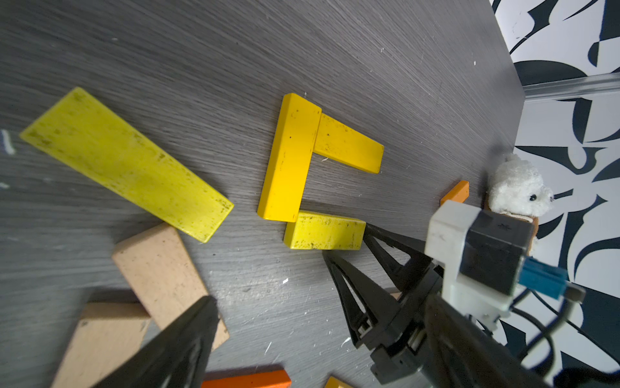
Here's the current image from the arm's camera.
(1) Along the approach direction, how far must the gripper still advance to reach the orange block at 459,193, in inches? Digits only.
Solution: 10.8
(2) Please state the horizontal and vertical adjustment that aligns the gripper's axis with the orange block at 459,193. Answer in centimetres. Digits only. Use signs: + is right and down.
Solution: [+25.5, +9.4]
